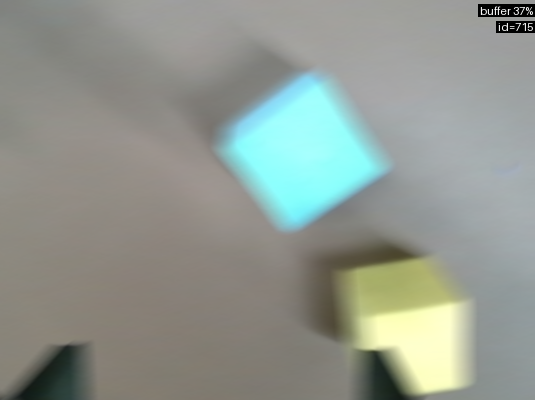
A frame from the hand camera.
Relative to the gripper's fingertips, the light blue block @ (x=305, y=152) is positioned 3.7 centimeters right, 7.6 centimeters up and 8.6 centimeters forward.
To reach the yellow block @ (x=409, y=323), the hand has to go right.
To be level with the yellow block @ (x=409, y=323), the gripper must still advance 11.2 centimeters.
